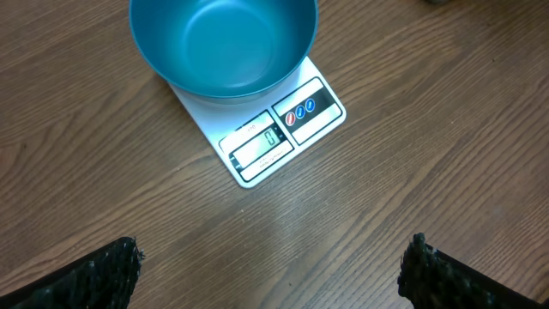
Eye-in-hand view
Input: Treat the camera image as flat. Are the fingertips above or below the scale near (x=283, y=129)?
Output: below
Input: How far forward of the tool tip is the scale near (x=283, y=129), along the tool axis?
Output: 22.8 cm
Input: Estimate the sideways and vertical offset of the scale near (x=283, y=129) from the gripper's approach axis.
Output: right by 0.9 cm / down by 4.1 cm
